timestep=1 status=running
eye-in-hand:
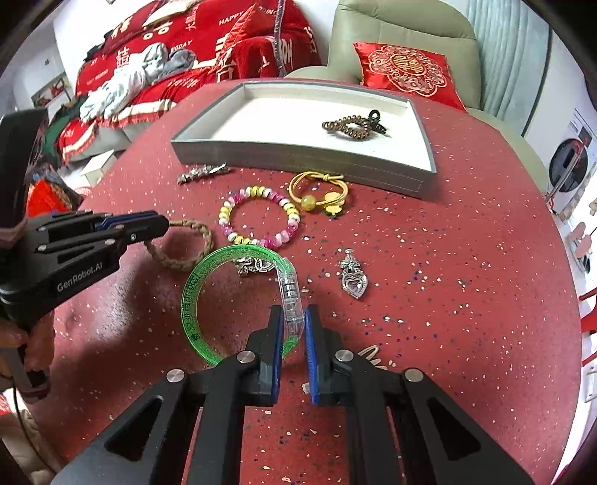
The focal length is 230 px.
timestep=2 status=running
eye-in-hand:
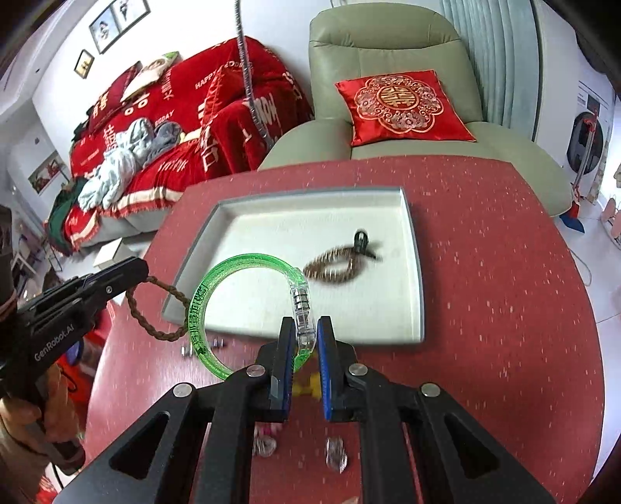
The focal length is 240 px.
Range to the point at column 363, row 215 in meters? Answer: 0.321 m
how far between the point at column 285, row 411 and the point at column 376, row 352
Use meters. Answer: 0.172 m
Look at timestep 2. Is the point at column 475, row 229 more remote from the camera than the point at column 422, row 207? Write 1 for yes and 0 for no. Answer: 0
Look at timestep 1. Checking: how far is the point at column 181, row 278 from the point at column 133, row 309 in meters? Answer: 0.055 m
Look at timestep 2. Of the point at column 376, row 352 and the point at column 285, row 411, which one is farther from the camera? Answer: The point at column 376, row 352
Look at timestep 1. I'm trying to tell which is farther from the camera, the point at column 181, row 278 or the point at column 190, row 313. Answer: The point at column 181, row 278
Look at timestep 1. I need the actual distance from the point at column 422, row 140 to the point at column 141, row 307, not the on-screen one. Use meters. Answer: 0.334 m
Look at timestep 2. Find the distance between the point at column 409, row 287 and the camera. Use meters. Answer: 0.241 m
